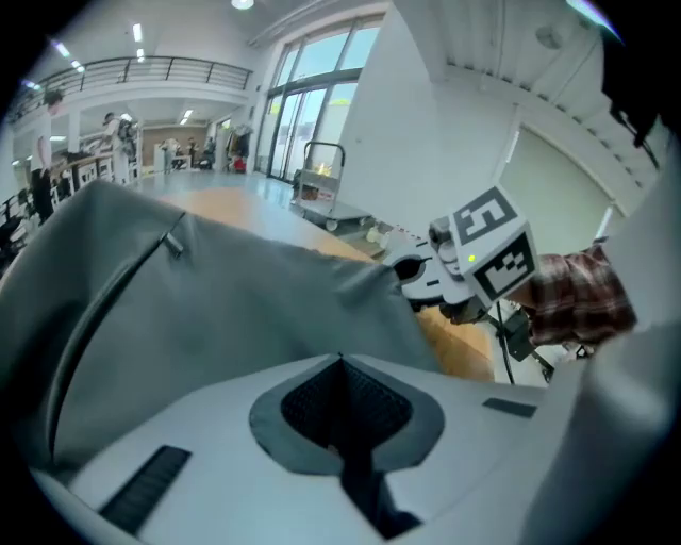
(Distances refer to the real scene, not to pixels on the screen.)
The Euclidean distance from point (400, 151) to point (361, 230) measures 1.30 metres.
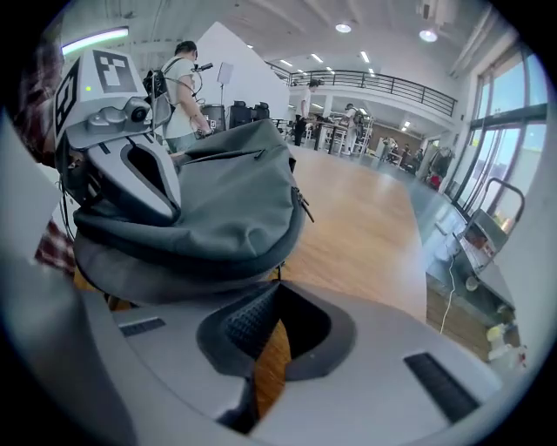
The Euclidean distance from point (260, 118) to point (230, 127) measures 0.84 metres.
